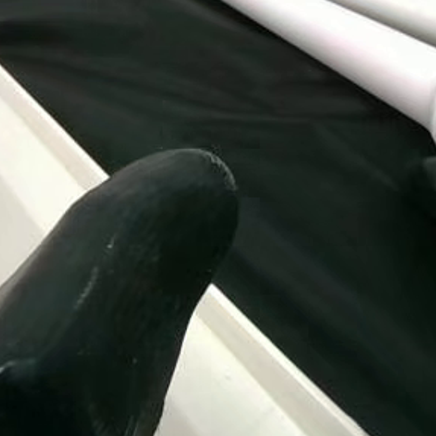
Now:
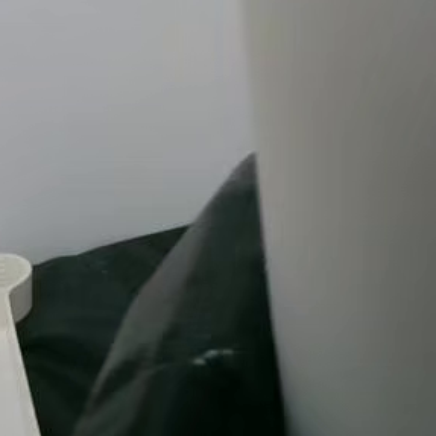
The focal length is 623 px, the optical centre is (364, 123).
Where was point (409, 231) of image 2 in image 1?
out of view
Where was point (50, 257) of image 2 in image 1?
out of view
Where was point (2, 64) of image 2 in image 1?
out of view
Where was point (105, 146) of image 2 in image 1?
out of view
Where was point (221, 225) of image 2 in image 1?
on the gripper
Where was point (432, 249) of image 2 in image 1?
out of view
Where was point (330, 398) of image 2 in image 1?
out of view
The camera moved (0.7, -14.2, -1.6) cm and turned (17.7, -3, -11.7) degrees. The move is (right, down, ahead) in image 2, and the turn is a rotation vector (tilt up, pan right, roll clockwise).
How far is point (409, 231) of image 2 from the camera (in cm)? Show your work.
In image 1: out of view, so can't triangulate
Depth ≈ 6.0 cm
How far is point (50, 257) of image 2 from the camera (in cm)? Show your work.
In image 1: out of view, so can't triangulate
Depth ≈ 54.2 cm
